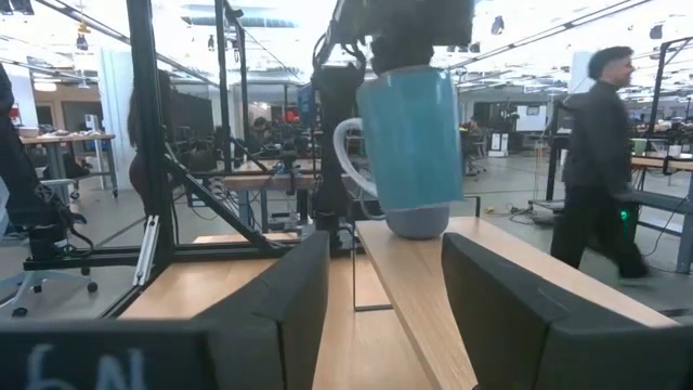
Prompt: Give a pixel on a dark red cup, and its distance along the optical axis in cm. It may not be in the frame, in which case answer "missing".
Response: missing

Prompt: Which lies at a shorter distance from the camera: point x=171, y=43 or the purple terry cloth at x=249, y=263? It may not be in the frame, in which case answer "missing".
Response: missing

Prompt: What distance separates point x=485, y=42 from the camera, in cm?
Response: 547.5

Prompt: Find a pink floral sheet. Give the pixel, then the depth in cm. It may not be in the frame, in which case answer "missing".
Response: missing

Prompt: Where in the image do you see any board, and how far from the camera (in cm)? It may not be in the frame, in which case answer "missing".
Response: x=433, y=272, 35.3 centimeters

Prompt: Check whether the camera can see a mug. Yes or no?
Response: yes

